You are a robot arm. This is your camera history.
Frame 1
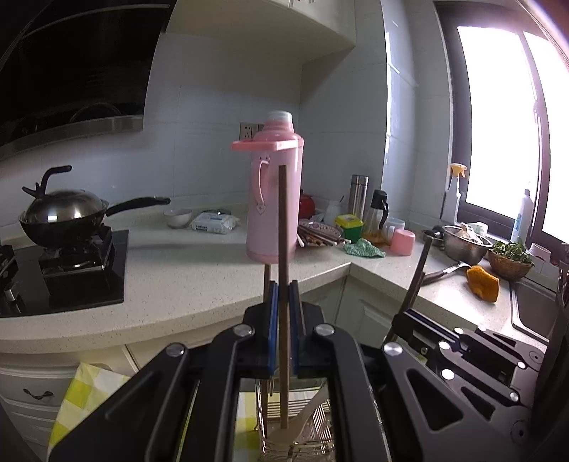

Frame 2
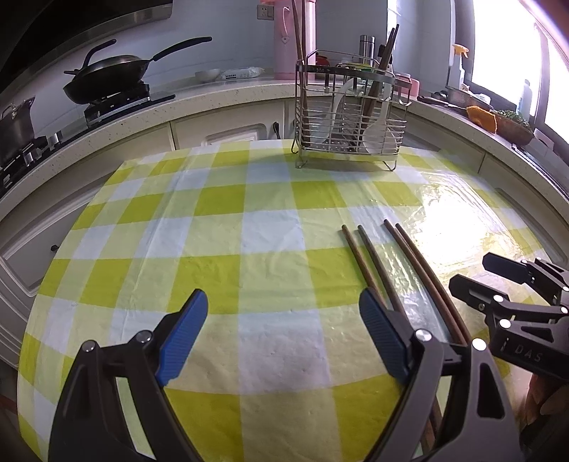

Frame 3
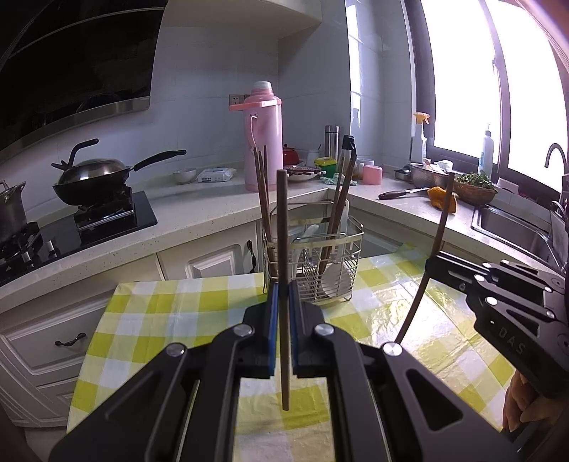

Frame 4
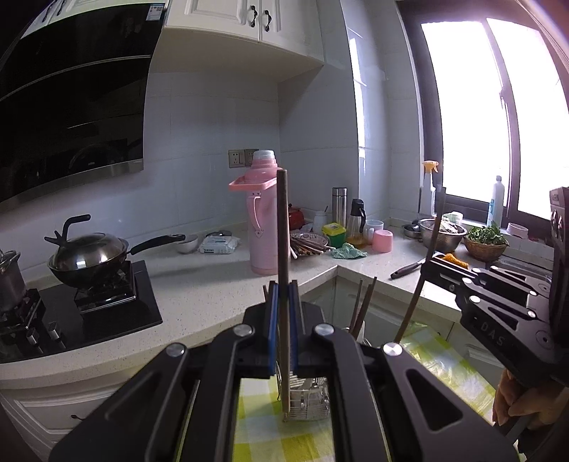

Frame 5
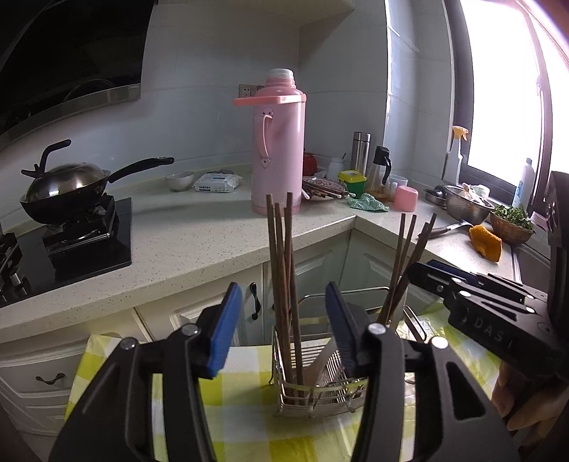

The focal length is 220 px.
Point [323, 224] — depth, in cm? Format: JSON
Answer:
{"answer_cm": 52.6}
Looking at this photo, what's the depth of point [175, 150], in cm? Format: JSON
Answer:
{"answer_cm": 75.9}
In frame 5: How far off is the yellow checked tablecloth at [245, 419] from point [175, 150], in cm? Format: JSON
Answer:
{"answer_cm": 88.5}
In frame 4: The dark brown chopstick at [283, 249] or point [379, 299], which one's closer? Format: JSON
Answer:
{"answer": "dark brown chopstick at [283, 249]"}
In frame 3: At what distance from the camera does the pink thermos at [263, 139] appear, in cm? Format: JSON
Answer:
{"answer_cm": 63.1}
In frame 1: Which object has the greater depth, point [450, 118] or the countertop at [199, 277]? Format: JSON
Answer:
{"answer": "point [450, 118]"}
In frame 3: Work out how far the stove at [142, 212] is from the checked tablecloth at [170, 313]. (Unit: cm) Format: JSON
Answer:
{"answer_cm": 36.3}
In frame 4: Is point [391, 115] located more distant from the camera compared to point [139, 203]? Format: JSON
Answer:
{"answer": true}
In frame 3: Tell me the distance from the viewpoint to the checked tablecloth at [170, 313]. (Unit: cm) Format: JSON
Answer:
{"answer_cm": 35.4}
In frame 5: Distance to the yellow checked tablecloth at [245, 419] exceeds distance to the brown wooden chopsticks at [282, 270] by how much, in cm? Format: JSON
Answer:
{"answer_cm": 2.9}
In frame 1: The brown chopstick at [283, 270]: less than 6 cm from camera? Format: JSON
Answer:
{"answer": false}
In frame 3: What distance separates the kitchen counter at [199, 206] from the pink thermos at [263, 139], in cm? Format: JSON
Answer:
{"answer_cm": 28.0}
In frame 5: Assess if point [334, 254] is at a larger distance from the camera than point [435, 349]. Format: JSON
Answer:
{"answer": true}
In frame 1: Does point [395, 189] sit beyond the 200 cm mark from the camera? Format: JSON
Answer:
{"answer": false}
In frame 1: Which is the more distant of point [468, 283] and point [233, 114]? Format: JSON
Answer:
{"answer": "point [233, 114]"}
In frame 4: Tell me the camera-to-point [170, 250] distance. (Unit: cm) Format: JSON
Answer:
{"answer_cm": 88.7}
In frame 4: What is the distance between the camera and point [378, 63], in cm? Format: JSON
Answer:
{"answer_cm": 81.6}
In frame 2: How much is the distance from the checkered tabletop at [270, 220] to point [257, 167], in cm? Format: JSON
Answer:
{"answer_cm": 11.8}
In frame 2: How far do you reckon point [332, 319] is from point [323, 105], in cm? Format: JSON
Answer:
{"answer_cm": 61.4}
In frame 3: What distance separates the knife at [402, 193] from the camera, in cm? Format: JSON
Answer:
{"answer_cm": 65.3}
